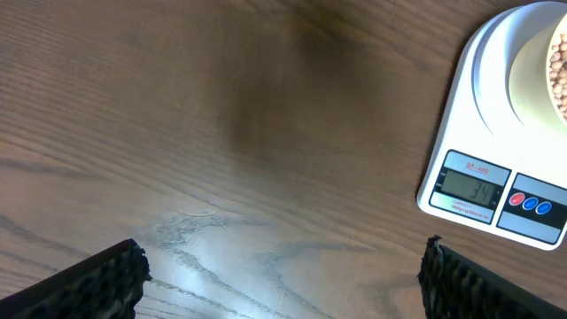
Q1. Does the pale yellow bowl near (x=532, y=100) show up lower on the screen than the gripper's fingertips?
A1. no

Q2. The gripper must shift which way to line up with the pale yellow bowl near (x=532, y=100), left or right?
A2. right

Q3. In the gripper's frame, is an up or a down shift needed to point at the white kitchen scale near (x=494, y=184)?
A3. down

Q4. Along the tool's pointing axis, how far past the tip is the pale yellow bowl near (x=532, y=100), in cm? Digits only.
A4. 15.6

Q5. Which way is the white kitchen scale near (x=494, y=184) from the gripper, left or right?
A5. right

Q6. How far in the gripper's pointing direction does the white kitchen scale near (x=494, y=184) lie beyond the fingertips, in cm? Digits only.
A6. 15.8

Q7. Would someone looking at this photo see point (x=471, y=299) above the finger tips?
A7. no

